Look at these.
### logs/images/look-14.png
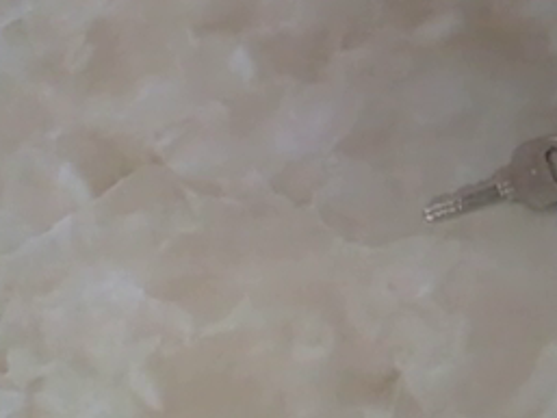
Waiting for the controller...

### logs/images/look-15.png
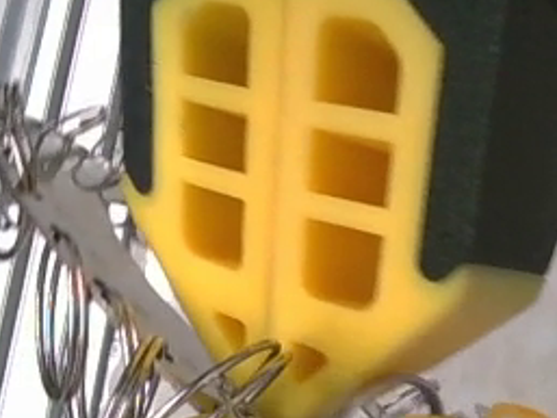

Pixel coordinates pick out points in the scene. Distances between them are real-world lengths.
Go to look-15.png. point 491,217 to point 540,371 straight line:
10.4in.
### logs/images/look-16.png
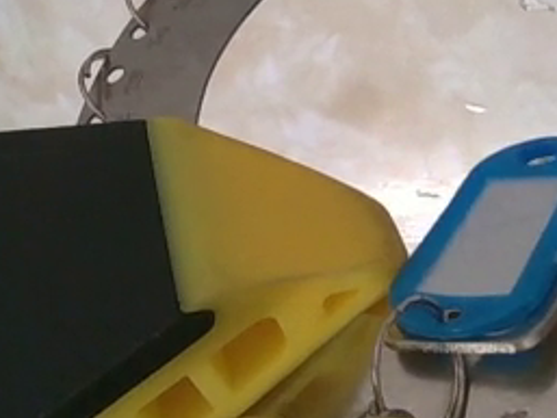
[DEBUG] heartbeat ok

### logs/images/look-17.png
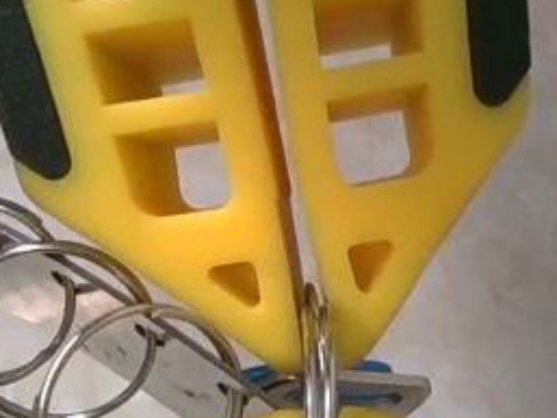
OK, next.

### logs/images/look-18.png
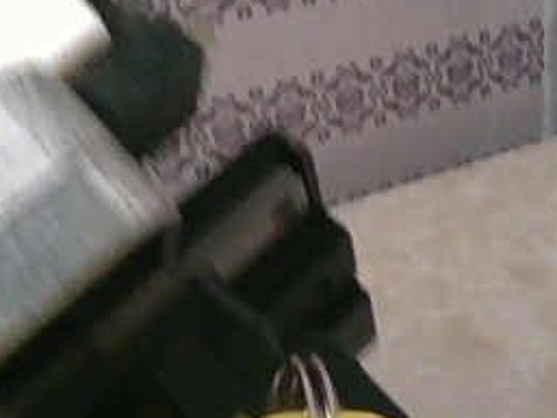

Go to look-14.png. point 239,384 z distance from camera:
11.6in.
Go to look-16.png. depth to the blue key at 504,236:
4.5in.
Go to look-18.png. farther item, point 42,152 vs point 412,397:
Point 412,397.
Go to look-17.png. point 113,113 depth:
3.4in.
